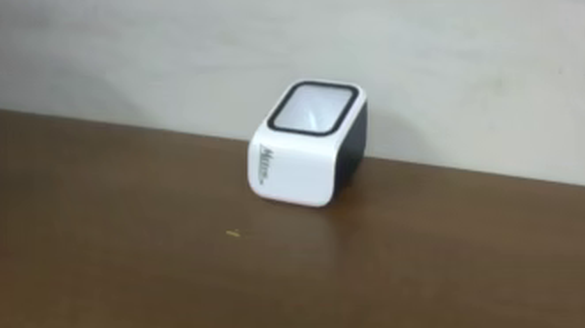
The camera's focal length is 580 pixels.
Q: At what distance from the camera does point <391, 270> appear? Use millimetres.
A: ~446 millimetres
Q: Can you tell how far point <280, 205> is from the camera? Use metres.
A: ~0.563 metres
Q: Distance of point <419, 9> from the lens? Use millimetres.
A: ~581 millimetres
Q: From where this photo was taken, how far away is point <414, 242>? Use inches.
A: ~19.1 inches
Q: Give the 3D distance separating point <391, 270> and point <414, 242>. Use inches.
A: ~2.0 inches
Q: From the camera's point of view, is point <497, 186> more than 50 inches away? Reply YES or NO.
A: NO
